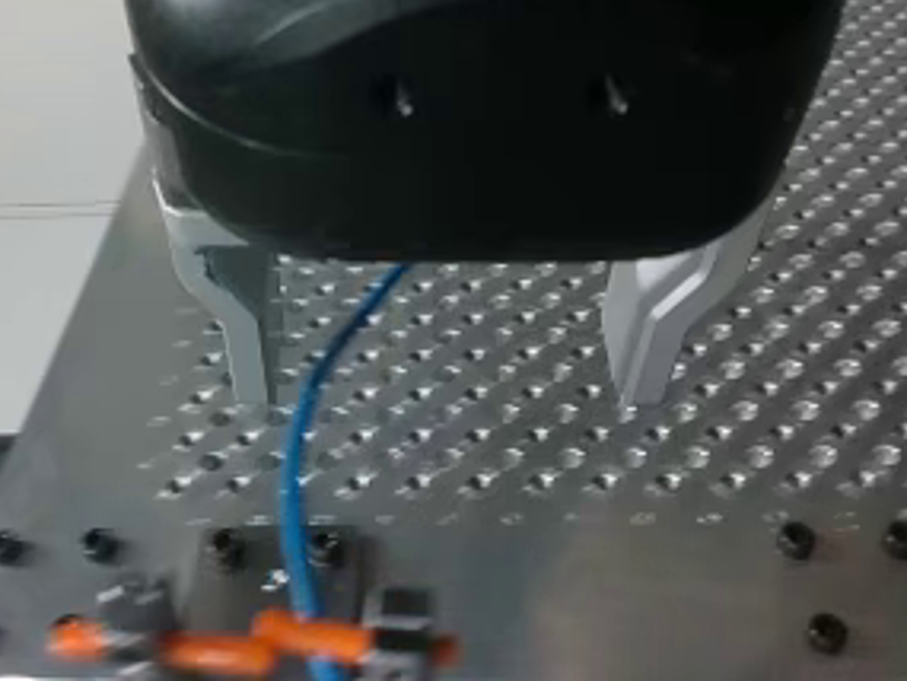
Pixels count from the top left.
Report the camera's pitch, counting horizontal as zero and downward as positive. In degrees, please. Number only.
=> 43
